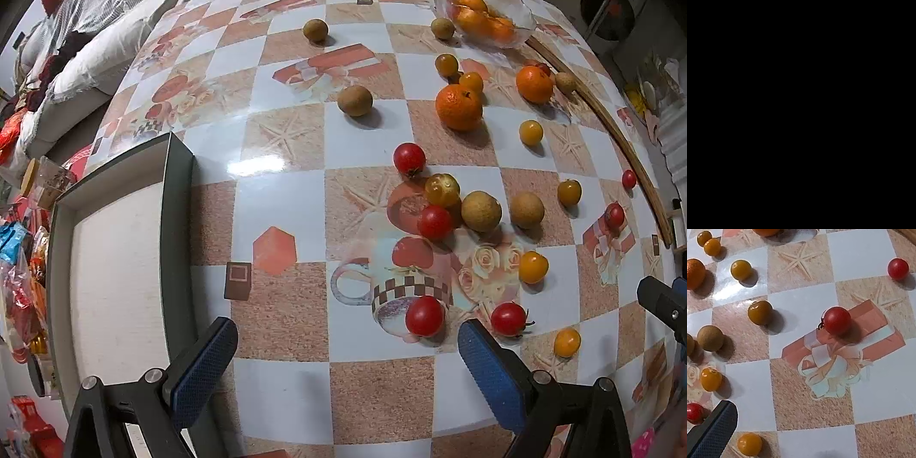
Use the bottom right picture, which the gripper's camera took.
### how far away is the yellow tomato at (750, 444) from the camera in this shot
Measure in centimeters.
Around 15 cm.

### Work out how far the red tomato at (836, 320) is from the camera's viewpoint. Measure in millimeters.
Around 165 mm.

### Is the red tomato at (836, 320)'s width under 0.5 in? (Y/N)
N.

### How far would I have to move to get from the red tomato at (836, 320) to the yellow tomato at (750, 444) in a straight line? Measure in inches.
Around 5 in.

